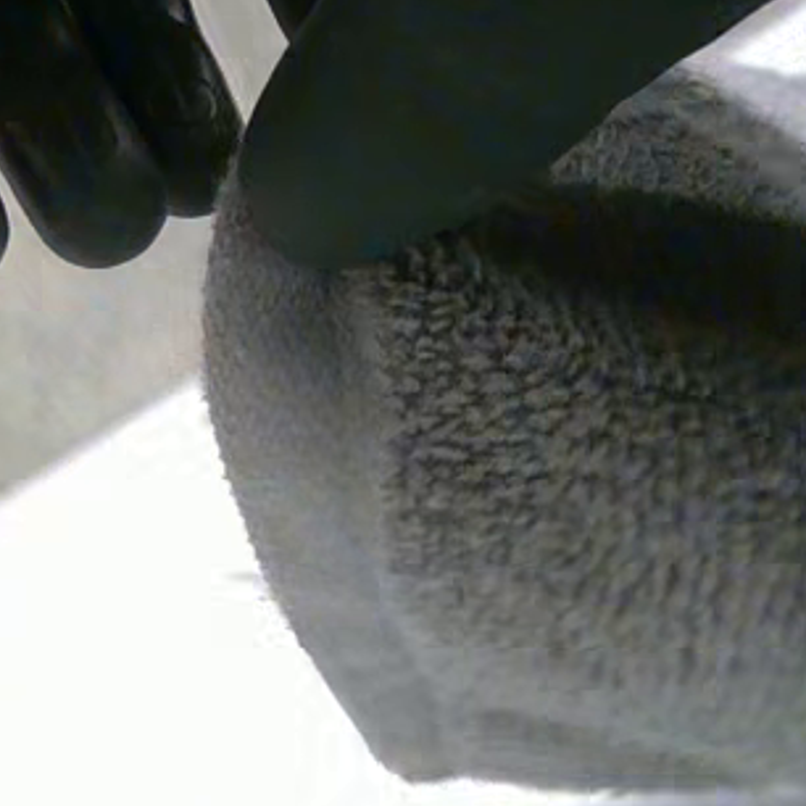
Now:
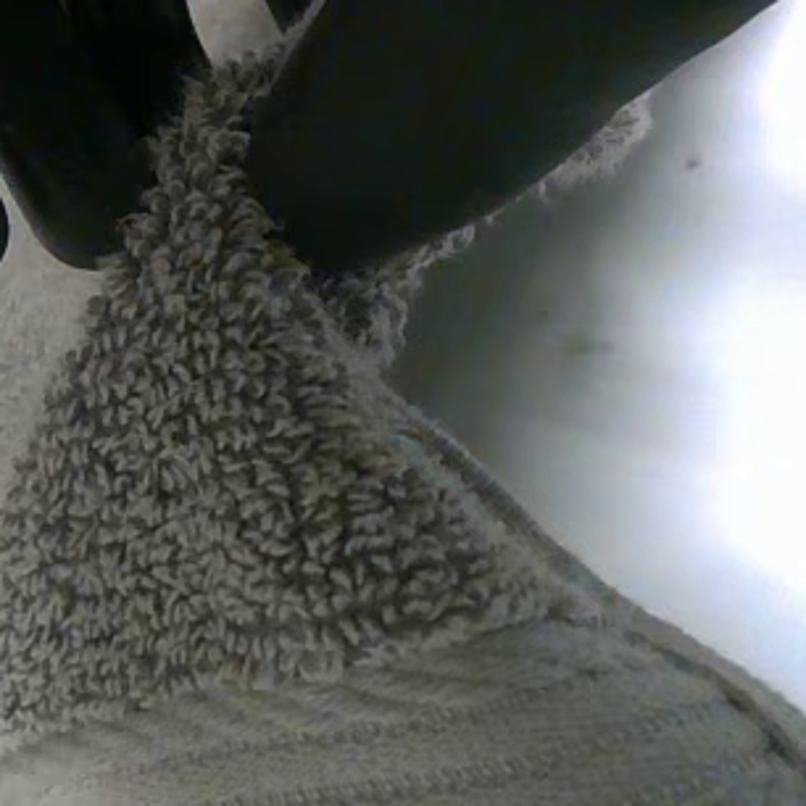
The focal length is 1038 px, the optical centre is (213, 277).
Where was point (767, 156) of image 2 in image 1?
out of view
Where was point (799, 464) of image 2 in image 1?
out of view
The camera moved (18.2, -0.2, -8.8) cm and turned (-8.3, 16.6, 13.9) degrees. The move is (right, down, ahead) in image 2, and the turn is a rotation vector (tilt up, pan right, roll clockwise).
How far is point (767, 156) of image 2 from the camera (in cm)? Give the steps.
In image 1: out of view, so can't triangulate
Depth ≈ 29.7 cm
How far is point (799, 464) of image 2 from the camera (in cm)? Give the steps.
In image 1: out of view, so can't triangulate
Depth ≈ 22.9 cm
